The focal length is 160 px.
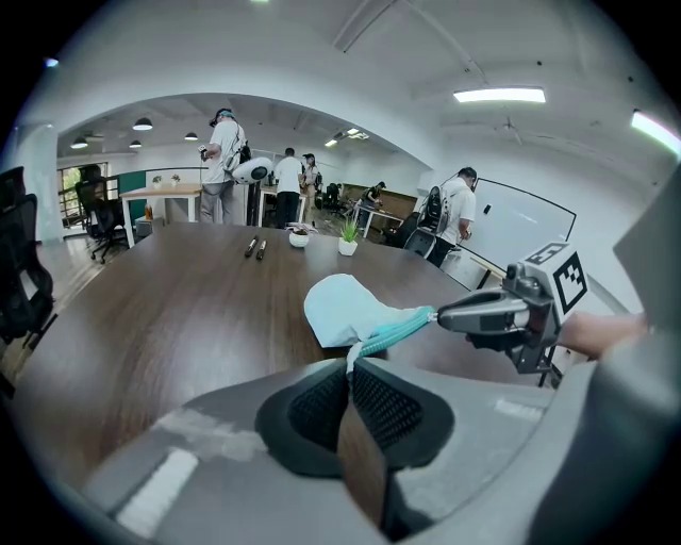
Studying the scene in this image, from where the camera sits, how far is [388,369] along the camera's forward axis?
0.285ft

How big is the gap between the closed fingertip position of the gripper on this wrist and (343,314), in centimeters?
9.6

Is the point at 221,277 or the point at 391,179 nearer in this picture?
the point at 221,277

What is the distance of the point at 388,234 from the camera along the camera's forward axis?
348.2 cm

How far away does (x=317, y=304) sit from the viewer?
8.69 inches

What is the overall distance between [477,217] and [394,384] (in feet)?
7.216

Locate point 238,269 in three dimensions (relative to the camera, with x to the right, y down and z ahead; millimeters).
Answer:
(-236, -17, 317)

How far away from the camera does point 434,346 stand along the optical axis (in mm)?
270

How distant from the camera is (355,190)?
4583mm

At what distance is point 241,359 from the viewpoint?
165 millimetres

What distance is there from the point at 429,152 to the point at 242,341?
387.0 centimetres

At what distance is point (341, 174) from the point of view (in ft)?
16.355

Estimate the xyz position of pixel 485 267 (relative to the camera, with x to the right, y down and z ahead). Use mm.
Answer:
(2024, -143, 1889)

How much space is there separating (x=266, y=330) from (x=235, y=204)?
2163 millimetres

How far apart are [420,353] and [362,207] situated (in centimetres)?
400.4

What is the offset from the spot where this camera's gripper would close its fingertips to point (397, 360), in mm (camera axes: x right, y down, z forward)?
(72, 75, 117)

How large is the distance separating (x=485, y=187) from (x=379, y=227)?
2951 mm

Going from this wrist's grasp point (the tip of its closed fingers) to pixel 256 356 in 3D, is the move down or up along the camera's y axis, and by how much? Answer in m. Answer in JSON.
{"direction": "down", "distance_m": 0.046}

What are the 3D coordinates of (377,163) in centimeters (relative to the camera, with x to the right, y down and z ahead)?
(91.2, -331.9, 404.1)

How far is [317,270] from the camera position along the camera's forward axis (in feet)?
1.325

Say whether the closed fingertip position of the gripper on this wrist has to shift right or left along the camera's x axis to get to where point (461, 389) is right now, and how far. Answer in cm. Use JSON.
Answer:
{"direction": "right", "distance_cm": 4.0}

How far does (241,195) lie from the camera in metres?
1.940

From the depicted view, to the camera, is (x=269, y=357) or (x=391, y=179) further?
(x=391, y=179)

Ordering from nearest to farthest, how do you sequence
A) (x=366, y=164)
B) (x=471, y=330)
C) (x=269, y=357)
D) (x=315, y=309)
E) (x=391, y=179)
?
(x=471, y=330) → (x=269, y=357) → (x=315, y=309) → (x=391, y=179) → (x=366, y=164)

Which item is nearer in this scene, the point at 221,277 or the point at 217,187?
the point at 221,277

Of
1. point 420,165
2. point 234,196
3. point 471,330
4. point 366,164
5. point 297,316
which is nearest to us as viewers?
point 471,330

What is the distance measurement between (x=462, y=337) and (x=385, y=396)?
35.2 cm
